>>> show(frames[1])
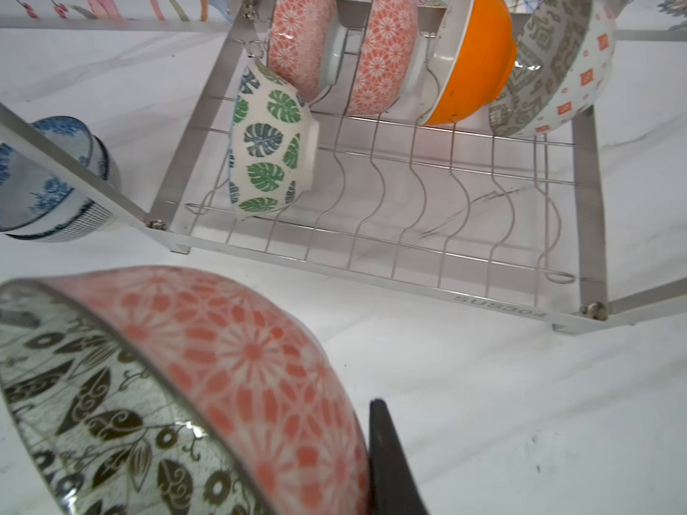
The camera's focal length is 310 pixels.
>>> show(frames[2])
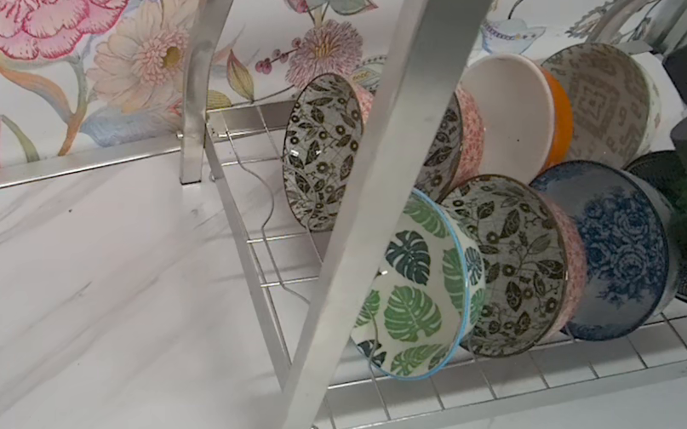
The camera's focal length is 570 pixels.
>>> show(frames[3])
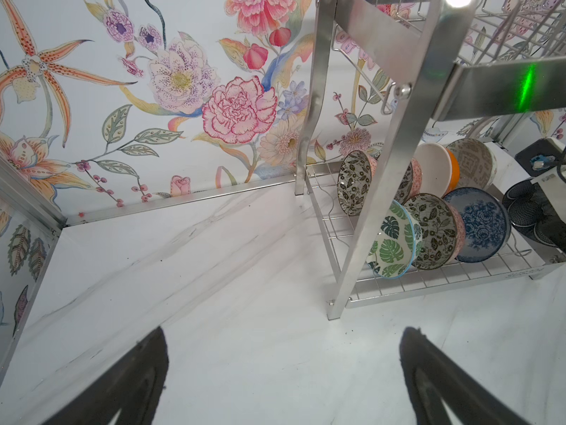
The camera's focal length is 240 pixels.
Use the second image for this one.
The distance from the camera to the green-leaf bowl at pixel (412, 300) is forty-three centimetres.
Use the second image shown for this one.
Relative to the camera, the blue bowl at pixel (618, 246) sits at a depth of forty-nine centimetres.
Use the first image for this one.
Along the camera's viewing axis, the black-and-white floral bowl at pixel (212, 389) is six centimetres out.
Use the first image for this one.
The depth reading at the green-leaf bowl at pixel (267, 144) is twenty-one centimetres.
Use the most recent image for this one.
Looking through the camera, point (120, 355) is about thirty-six centimetres away.
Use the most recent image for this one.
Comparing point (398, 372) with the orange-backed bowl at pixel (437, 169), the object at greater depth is the orange-backed bowl at pixel (437, 169).
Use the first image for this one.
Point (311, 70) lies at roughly twenty-seven centimetres from the camera.
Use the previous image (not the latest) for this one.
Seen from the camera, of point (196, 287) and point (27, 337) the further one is point (196, 287).
